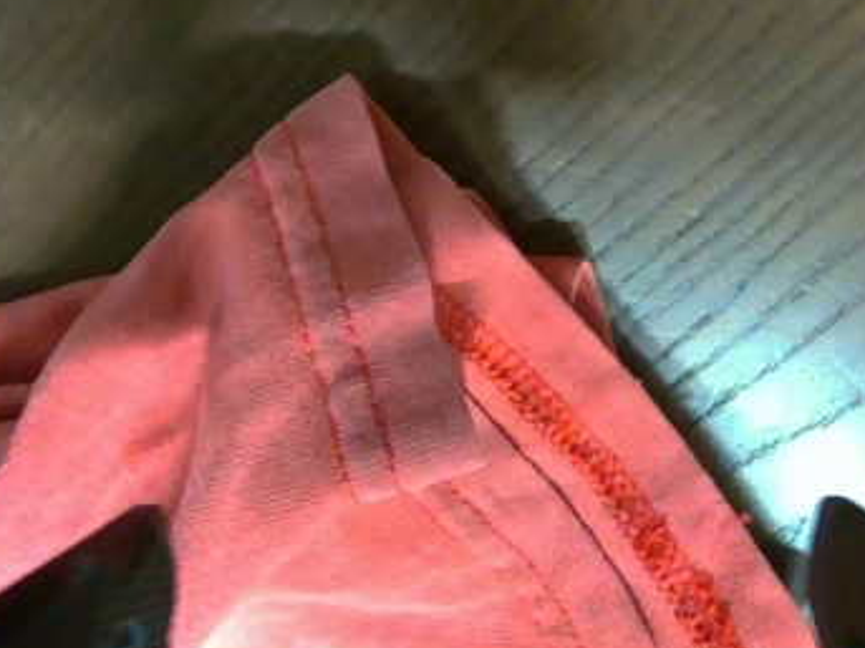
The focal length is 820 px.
The red cloth at pixel (331,381) is to the right of the end effector, true?
no
What advance is still needed to bring the fingertips level with the red cloth at pixel (331,381)?
Approx. 2.2 centimeters.
